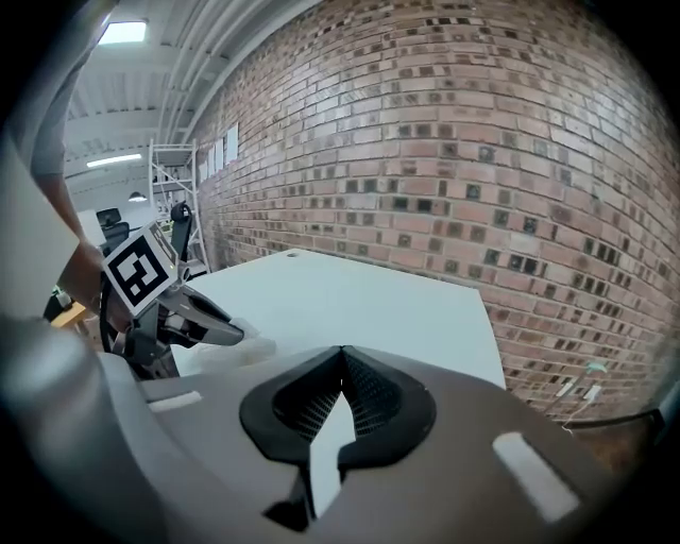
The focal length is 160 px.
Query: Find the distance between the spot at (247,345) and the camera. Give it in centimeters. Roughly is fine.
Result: 23
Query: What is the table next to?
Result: The table is next to a brick wall.
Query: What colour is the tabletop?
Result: The tabletop is white.
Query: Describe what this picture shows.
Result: A fisheye view from a gripper shows a white table by a brick wall, with a second gripper bearing a black-and-white square marker on the left and a person's arm beside it.
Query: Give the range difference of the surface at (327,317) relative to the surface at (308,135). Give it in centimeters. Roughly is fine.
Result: -26
